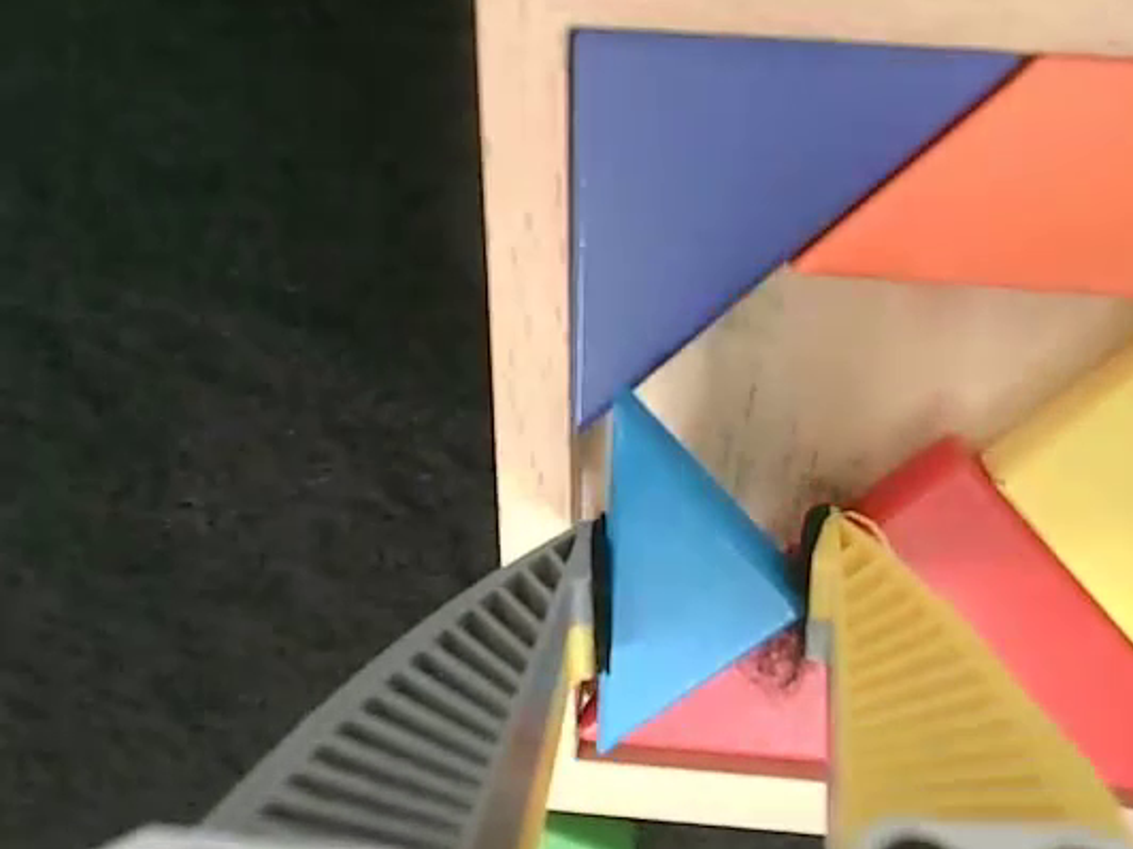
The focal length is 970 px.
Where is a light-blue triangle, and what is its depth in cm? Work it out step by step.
Position in the image: (671, 620)
Endpoints: (605, 572), (792, 569)
Size in the image = √((792 - 605)² + (572 - 569)²) = 187 px
Physical size ≈ 2.4 cm
Distance from the camera = focal length × physical size / size in the image = 970 × 2.4 / 187 = 12.4 cm
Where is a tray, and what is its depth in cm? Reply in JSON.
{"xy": [522, 226], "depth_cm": 11.2}
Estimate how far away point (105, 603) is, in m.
0.143
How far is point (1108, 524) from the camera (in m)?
0.120
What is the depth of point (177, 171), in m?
0.117
